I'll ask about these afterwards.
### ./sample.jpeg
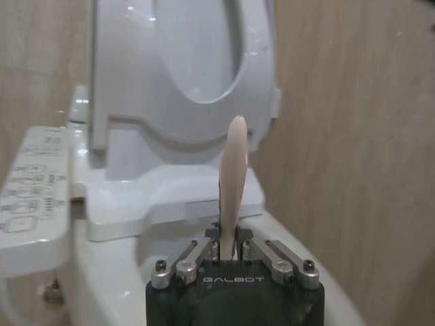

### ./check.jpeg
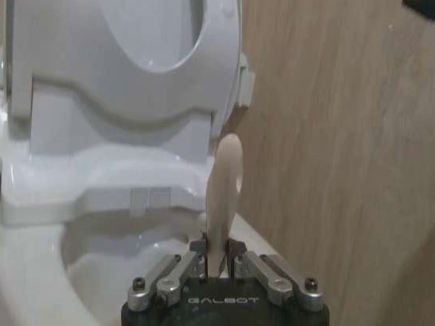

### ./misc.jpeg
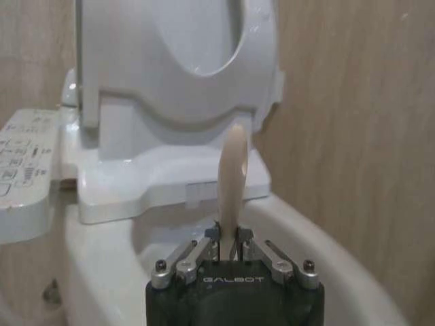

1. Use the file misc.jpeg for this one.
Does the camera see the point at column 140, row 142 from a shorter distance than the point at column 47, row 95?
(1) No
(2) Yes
2
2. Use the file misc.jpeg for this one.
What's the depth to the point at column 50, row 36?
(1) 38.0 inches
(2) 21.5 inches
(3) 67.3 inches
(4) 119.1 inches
2
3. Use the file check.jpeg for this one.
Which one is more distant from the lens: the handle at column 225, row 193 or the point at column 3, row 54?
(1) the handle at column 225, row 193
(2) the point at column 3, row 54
2
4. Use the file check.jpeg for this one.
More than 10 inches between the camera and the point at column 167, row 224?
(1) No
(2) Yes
2
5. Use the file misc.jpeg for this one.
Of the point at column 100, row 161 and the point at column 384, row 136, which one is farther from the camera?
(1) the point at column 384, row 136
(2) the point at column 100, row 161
1
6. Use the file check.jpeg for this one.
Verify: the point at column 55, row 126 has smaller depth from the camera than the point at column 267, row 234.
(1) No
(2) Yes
2
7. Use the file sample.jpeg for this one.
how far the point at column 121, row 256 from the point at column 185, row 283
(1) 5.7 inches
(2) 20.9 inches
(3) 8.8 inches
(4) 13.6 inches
3
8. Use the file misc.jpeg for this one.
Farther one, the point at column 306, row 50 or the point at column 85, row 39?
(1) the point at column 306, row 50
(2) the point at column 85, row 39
1
